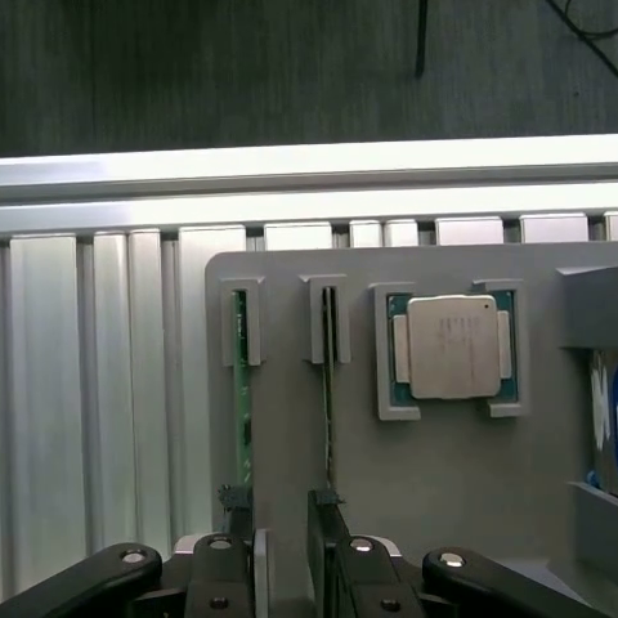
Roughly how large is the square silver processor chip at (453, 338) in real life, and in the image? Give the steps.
Real size ~ 4.3 cm
Edge pixels: (452, 295), (456, 398)
Apparent size = sqrt((456 - 452)**2 + (398 - 295)**2) = 103 px
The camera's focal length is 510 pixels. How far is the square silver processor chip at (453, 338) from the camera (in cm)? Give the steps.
Depth = focal length * real size / apparent size = 510 * 4.3 / 103 = 21.3 cm
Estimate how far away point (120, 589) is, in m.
0.095
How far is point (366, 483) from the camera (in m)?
0.223
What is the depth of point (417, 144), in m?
0.238
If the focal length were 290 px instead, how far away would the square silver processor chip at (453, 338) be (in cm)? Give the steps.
Depth = focal length * real size / apparent size = 290 * 4.3 / 103 = 12.1 cm
